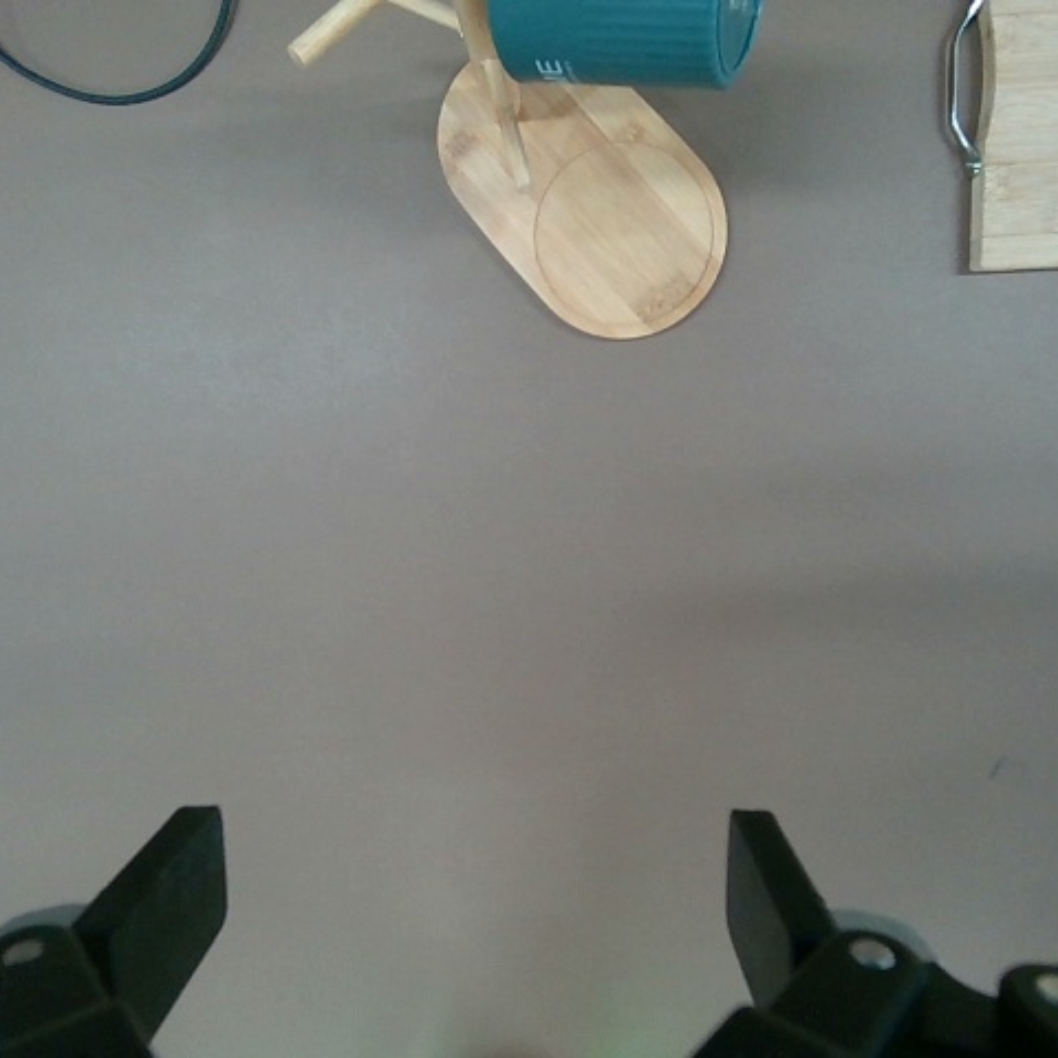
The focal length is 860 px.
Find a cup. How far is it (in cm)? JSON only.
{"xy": [622, 38], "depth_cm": 33.9}
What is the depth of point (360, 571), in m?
0.627
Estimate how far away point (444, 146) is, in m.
0.566
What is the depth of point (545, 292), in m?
0.580
